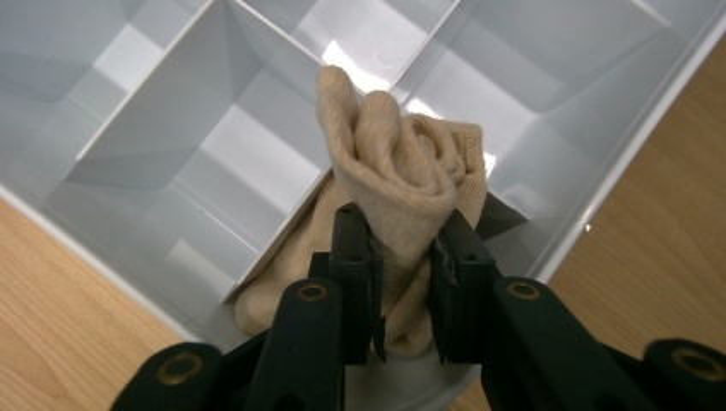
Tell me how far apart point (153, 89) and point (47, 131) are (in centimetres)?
6.5

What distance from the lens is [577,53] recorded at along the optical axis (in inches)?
5.81

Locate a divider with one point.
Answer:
(283, 226)

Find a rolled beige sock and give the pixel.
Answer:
[403, 163]

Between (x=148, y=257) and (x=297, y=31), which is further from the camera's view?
(x=297, y=31)

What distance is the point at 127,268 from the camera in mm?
94

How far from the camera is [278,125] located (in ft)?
0.548

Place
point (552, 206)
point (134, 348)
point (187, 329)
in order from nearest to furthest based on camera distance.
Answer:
point (187, 329) → point (552, 206) → point (134, 348)

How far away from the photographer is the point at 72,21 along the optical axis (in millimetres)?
148

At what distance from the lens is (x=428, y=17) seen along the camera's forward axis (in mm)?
171

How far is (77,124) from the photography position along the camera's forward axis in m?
0.164

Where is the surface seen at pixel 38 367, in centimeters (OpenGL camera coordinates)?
(-14.3, -7.2, -16.4)

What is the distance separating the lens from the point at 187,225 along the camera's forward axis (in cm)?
16.4

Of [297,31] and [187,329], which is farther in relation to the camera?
[297,31]

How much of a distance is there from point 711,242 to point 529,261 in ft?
0.439

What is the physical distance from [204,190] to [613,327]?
0.635 ft

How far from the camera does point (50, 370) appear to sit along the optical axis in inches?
6.44

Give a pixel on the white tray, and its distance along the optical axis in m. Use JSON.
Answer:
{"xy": [129, 52], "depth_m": 0.168}

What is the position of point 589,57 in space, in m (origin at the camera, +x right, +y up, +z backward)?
(0.089, 0.058, -0.145)
